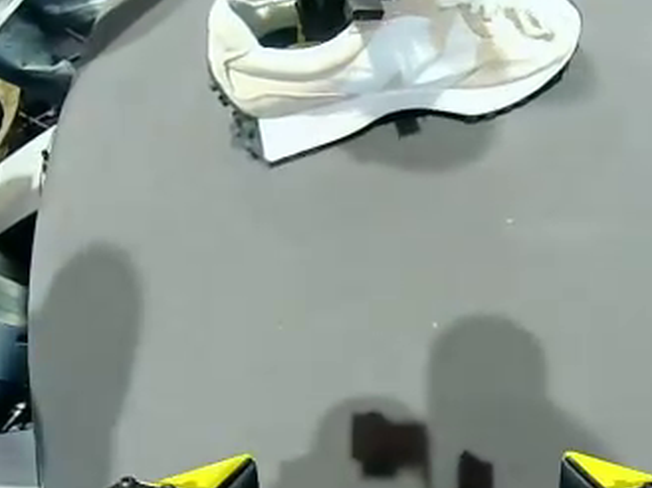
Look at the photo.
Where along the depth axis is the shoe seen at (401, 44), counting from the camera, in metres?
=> 0.241 metres
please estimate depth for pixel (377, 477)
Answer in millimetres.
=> 219 millimetres
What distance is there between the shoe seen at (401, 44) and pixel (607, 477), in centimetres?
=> 25.0 centimetres
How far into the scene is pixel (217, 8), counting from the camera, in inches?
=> 8.9 inches
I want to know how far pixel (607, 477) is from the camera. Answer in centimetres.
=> 6.9 centimetres
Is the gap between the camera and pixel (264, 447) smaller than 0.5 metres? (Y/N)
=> Y
